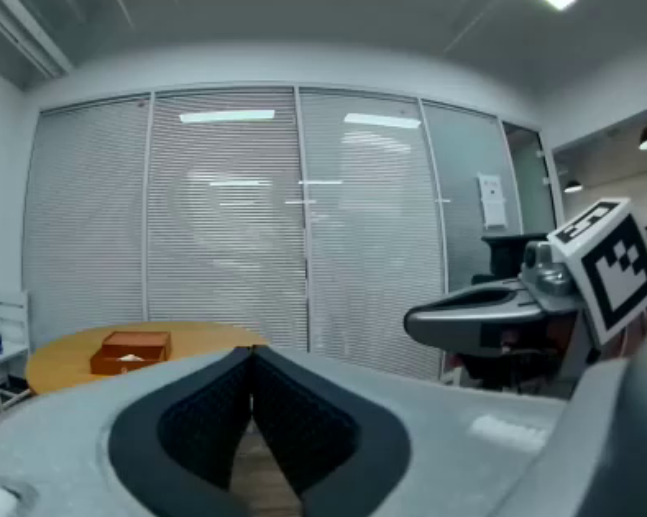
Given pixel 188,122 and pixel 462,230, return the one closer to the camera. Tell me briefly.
Pixel 188,122 is nearer the lens.

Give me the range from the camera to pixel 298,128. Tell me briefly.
The depth is 1.67m.

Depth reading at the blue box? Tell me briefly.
I can't spot any blue box.

